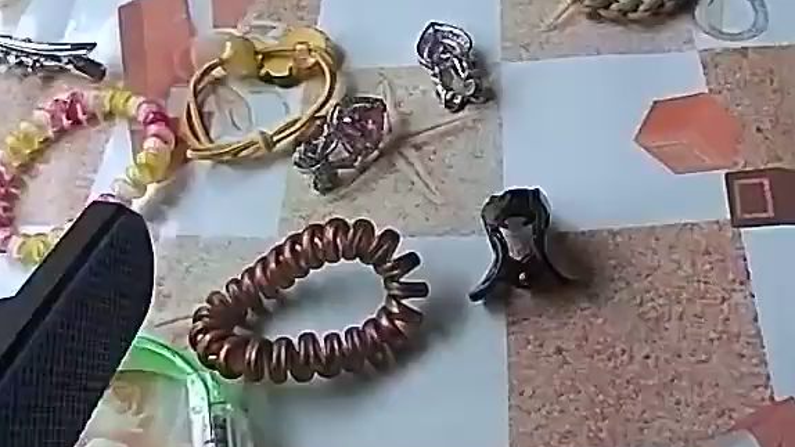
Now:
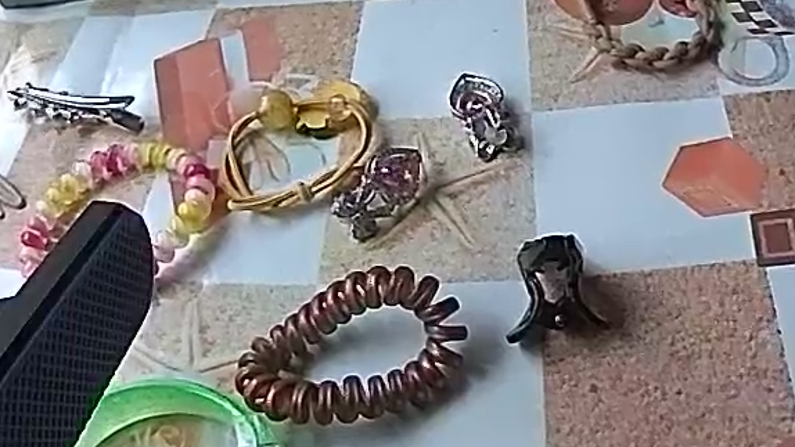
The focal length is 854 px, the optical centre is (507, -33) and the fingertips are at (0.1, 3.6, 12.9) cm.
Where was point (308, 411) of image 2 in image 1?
[262, 369]
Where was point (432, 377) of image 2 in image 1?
[391, 335]
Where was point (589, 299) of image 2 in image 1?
[556, 257]
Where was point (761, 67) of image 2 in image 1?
[739, 21]
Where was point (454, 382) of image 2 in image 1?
[414, 341]
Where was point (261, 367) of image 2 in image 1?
[215, 322]
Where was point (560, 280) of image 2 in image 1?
[525, 236]
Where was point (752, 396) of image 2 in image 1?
[723, 361]
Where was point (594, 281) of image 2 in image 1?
[562, 238]
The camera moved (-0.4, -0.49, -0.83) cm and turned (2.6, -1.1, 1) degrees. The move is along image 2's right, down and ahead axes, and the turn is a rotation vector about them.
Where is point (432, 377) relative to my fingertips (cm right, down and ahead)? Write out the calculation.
Same point in image 1: (391, 335)
Lens distortion: too large to triangulate
Estimated depth ≈ 19.4 cm
Right of the camera ≈ -1.9 cm
Down from the camera ≈ 10.2 cm
From the fingertips = (right, down, depth) - fingertips = (-1.9, 10.2, 19.4) - (0.1, 3.6, 12.9) = (-2.0, 6.6, 6.5) cm
Would the fingertips close on that exact spot? no
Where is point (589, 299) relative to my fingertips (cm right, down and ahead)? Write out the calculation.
Same point in image 1: (556, 257)
Lens distortion: too large to triangulate
Estimated depth ≈ 22.1 cm
Right of the camera ≈ 2.2 cm
Down from the camera ≈ 9.1 cm
From the fingertips = (right, down, depth) - fingertips = (2.2, 9.1, 22.1) - (0.1, 3.6, 12.9) = (2.1, 5.5, 9.2) cm
Would the fingertips close on that exact spot? no
